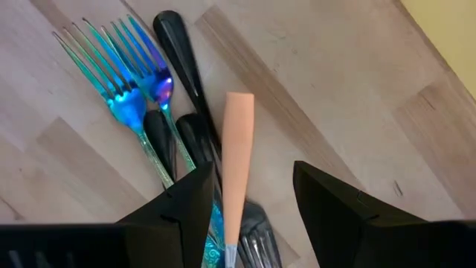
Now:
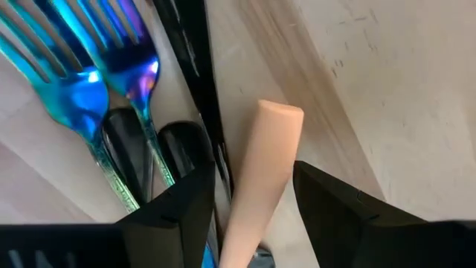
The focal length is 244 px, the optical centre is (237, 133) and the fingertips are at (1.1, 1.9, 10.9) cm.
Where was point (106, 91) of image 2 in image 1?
[144, 101]
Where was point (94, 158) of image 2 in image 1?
[141, 146]
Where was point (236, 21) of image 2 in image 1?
[210, 49]
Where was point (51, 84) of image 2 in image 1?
[115, 99]
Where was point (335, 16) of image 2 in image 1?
[266, 37]
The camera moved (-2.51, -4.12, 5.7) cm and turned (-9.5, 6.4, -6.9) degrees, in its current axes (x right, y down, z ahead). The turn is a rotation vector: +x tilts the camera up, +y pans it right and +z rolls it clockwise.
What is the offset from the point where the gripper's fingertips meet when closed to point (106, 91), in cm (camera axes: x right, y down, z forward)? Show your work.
Match in image 1: (144, 101)
Lens distortion: small
With the camera's turn undone = (144, 101) rotated by (9.5, -6.4, 6.9) degrees = (114, 42)
Disparity in y = 42 - 91 = -49 px
Pixels from centre = 42 - 133 = -91 px
Depth = (focal length * move down - pixels from centre * move ahead) / disparity = (244 * (-4.12) - (-91) * 5.7) / (-49) = (-1005.28 - (-518.7)) / (-49) = -486.58 / (-49) = 9.9 cm
Right of the camera = (x - centre x) * depth / focal length = (106 - 237) * 9.9 / 244 = -5.3 cm
Down from the camera = (y - centre y) * depth / focal length = (91 - 133) * 9.9 / 244 = -1.7 cm
Offset = (right, down, depth) - fingertips = (-5.3, -1.7, 9.9) - (1.1, 1.9, 10.9) = (-6.4, -3.6, -1.0) cm
Would the fingertips close on that exact spot? no
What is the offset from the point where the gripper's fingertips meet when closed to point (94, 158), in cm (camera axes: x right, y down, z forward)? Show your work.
Match in image 1: (141, 146)
Lens distortion: small
With the camera's turn undone = (141, 146) rotated by (9.5, -6.4, 6.9) degrees = (108, 91)
Disparity in y = 91 - 158 = -67 px
Pixels from centre = 91 - 133 = -42 px
Depth = (focal length * move down - pixels from centre * move ahead) / disparity = (244 * (-4.12) - (-42) * 5.7) / (-67) = (-1005.28 - (-239.4)) / (-67) = -765.88 / (-67) = 11.4 cm
Right of the camera = (x - centre x) * depth / focal length = (94 - 237) * 11.4 / 244 = -6.7 cm
Down from the camera = (y - centre y) * depth / focal length = (158 - 133) * 11.4 / 244 = 1.2 cm
Offset = (right, down, depth) - fingertips = (-6.7, 1.2, 11.4) - (1.1, 1.9, 10.9) = (-7.8, -0.7, 0.5) cm
Would the fingertips close on that exact spot? no
